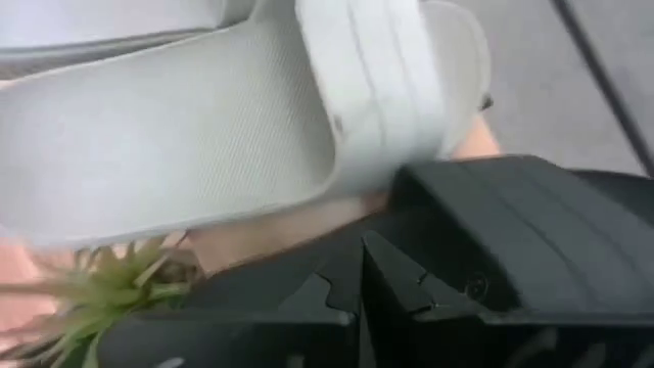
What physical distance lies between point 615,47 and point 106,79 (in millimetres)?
2024

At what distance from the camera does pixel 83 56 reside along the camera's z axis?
0.16 m

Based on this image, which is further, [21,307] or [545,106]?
[545,106]

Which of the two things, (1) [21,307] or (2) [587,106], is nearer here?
(1) [21,307]

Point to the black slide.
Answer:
(521, 214)

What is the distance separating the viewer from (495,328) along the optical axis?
0.117 ft

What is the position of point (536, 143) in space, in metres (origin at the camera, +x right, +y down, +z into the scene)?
(0.867, -0.175, 1.370)

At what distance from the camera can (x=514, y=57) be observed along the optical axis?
4.612 ft

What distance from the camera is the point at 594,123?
4.678 feet

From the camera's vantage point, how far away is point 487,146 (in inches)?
8.59

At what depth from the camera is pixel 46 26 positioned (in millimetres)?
154

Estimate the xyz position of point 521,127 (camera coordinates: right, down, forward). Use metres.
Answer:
(0.802, -0.242, 1.369)

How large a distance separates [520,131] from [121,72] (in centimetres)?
151.2

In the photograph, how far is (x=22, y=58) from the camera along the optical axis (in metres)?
0.15

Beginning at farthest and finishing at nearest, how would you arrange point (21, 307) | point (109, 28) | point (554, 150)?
point (554, 150) → point (21, 307) → point (109, 28)

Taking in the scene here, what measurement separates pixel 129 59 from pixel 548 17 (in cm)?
181.6

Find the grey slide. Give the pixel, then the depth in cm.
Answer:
[204,133], 16.1 cm

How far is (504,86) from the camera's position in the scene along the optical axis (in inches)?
54.38

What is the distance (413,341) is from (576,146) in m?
1.71
